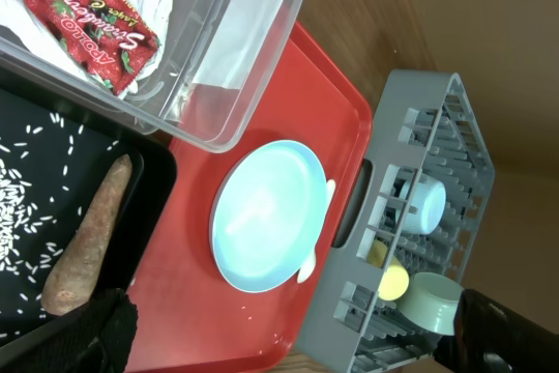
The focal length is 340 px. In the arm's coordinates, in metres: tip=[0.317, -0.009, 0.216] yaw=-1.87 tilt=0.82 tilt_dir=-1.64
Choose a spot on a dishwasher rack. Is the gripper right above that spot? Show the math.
Dishwasher rack: pixel (358, 336)
Spot straight below the gripper: (71, 169)
Offset right in the picture ≈ 0.284 m
Offset up in the picture ≈ -0.270 m
Picture right, in the arm's axes = (cos(yaw), sin(yaw)) = (cos(-1.87), sin(-1.87)) = (-0.295, -0.956)
Picture up, in the arm's axes = (-sin(yaw), cos(yaw)) = (0.956, -0.295)
Move = offset right × picture right + offset up × picture up = 0.284 × (-0.295, -0.956) + (-0.270) × (0.956, -0.295) = (-0.342, -0.192) m
Goal = tip + move = (0.317, -0.009) + (-0.342, -0.192) = (-0.025, -0.201) m
Distance to move = √((-0.342)² + (-0.192)²) = 0.392 m
Lined up (within 0.02 m)? 0.392 ≥ 0.02, so no
